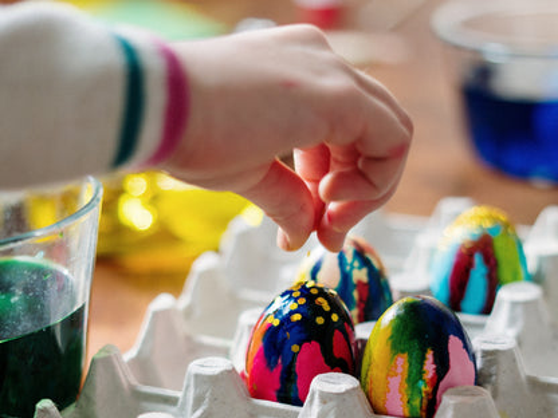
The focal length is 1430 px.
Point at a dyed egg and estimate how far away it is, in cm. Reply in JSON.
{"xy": [416, 358], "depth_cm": 54.8}
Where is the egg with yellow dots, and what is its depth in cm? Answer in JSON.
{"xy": [299, 343], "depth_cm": 56.3}
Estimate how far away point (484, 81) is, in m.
0.844
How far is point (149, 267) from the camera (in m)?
0.773
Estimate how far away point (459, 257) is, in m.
0.643
